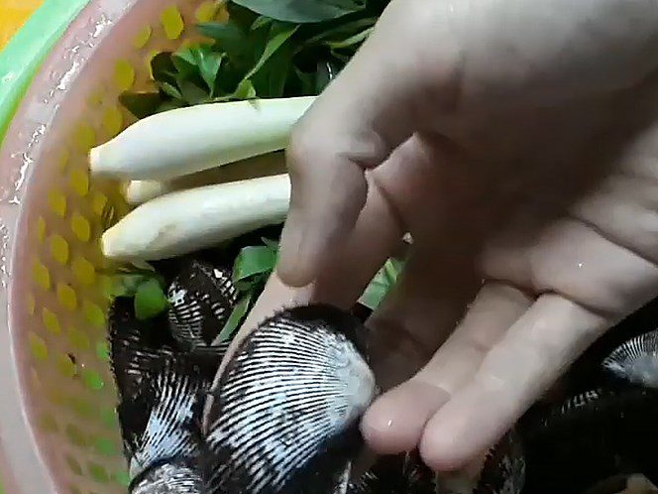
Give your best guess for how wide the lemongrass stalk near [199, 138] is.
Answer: 1.8cm
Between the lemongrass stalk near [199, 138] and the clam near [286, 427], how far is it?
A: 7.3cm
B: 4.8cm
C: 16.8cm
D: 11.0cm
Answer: D
